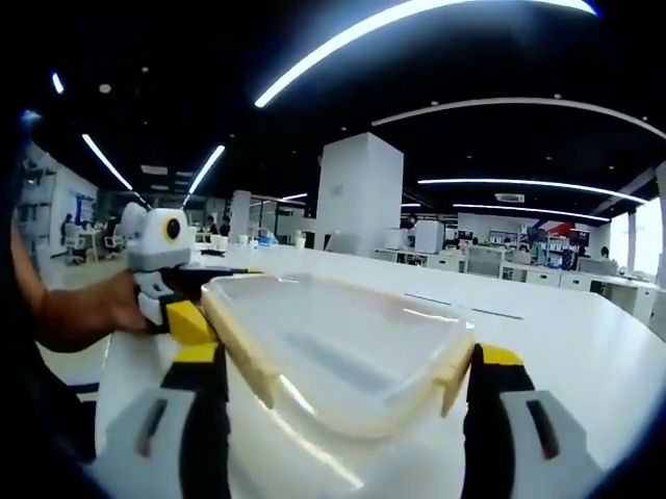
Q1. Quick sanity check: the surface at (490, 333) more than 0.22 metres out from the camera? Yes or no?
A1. Yes

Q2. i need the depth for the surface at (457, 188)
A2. Somewhere near 5.20 metres.

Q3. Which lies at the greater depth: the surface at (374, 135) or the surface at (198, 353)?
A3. That would be the surface at (374, 135).

